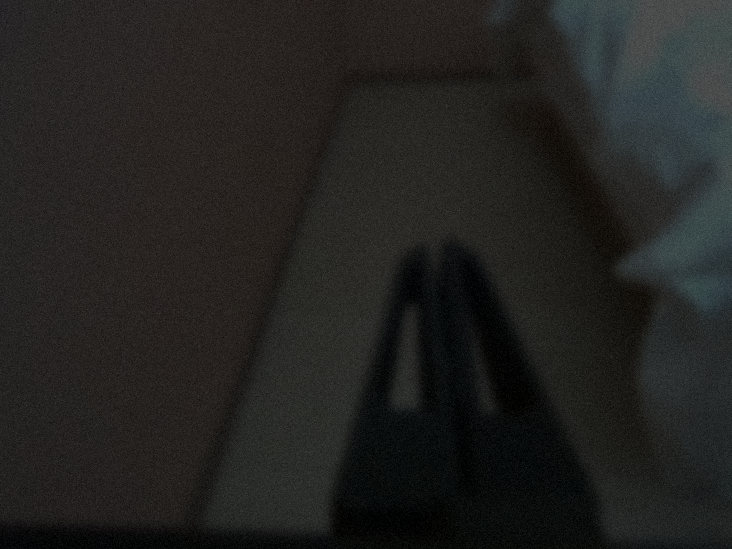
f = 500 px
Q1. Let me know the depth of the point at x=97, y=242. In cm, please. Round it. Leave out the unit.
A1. 57

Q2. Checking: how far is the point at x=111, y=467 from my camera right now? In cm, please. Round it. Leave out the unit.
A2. 59

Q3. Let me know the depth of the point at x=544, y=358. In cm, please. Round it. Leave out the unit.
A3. 99

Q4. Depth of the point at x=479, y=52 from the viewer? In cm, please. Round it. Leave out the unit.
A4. 232

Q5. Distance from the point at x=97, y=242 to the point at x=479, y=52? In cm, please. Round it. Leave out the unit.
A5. 218

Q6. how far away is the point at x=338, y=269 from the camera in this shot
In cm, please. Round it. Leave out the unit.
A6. 128

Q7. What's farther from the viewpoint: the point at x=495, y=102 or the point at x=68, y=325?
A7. point at x=495, y=102

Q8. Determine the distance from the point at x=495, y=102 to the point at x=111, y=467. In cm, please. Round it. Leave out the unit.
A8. 198

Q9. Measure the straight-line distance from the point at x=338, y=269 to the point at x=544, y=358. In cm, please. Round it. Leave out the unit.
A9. 55

